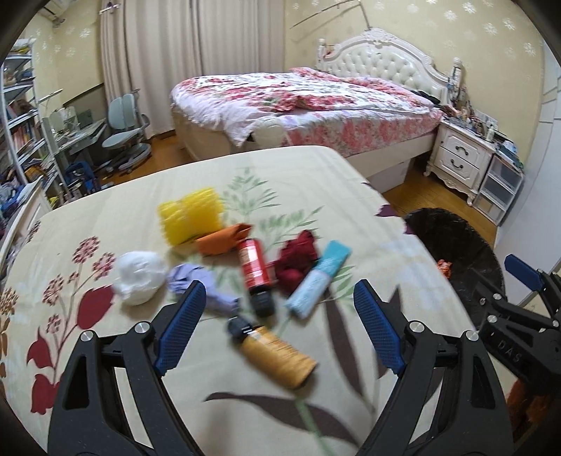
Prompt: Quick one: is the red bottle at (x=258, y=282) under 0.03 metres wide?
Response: Yes.

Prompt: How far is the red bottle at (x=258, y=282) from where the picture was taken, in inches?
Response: 6.6 inches.

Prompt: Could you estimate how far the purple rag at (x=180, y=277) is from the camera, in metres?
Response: 0.175 metres.

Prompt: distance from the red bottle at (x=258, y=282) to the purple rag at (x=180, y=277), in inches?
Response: 2.9 inches.

